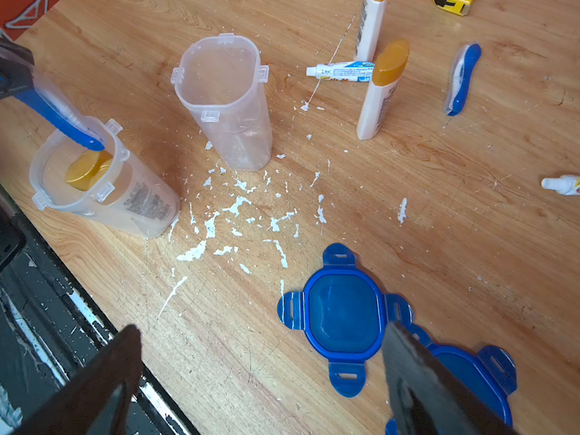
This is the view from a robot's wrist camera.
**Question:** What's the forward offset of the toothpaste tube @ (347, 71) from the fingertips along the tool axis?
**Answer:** About 336 millimeters along the axis.

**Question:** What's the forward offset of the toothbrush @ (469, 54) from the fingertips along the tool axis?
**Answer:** About 325 millimeters along the axis.

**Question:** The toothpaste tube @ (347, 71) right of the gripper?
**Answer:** yep

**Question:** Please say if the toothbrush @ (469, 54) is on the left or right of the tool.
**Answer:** Going by the photo, right.

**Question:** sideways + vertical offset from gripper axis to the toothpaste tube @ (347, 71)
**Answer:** You'd move 111 millimeters right and 40 millimeters up.

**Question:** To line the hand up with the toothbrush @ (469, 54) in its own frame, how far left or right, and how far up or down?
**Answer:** It's 261 millimeters right and 61 millimeters up.

